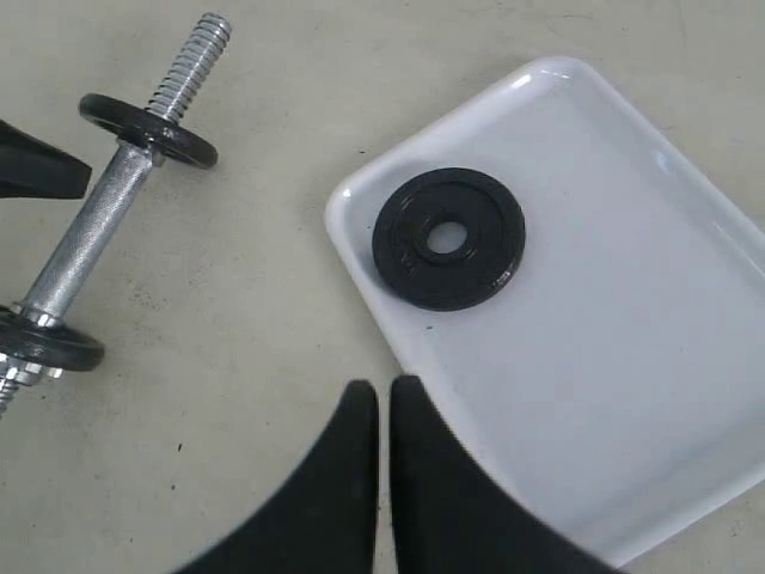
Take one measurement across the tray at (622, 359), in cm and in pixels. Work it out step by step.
Actual size ≈ 26.4 cm
Opposite edges: (461, 107), (714, 508)
Size in the image = √((714 − 461)² + (508 − 107)²) = 474 px
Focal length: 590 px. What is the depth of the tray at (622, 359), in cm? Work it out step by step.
Distance from the camera = focal length × actual size / size in the image = 590 × 26.4 / 474 = 32.9 cm
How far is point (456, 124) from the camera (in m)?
0.389
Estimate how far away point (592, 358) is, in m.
0.314
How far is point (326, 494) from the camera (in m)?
0.077
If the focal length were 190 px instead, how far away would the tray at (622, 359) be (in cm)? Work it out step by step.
Distance from the camera = focal length × actual size / size in the image = 190 × 26.4 / 474 = 10.6 cm
